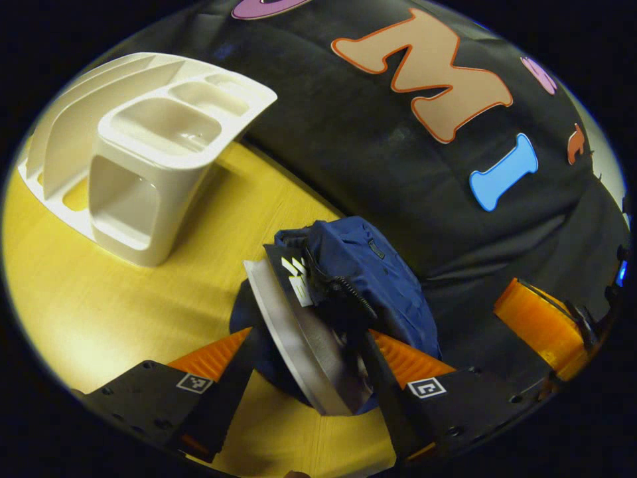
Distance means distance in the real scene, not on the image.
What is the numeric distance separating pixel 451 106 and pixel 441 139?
0.084 metres

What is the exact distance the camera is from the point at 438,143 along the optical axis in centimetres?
32.2

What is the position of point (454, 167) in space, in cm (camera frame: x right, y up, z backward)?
(28.0, 16.7, -34.8)

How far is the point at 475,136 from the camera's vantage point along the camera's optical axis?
284 mm

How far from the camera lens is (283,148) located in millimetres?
386

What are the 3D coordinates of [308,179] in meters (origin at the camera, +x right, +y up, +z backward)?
(-0.022, 0.143, -0.435)

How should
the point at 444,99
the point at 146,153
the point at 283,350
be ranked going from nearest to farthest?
the point at 146,153
the point at 283,350
the point at 444,99

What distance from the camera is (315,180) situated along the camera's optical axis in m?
0.433

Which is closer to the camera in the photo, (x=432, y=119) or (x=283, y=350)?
(x=283, y=350)

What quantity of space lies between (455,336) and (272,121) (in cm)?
77.9

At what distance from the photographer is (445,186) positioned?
14.85 inches

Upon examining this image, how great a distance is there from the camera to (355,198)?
447 millimetres

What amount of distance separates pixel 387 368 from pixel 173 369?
106 mm

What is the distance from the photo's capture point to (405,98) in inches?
10.95

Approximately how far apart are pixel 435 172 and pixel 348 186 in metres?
0.188

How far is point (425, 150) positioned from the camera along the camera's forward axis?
0.336 meters

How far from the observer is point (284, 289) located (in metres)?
0.140

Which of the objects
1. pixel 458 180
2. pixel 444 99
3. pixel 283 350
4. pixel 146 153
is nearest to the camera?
pixel 146 153

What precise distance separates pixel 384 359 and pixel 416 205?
1.276 ft

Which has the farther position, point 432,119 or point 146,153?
point 432,119

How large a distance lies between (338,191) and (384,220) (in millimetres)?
126

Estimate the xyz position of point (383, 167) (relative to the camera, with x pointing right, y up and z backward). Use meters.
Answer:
(0.127, 0.159, -0.381)

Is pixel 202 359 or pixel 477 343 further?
pixel 477 343
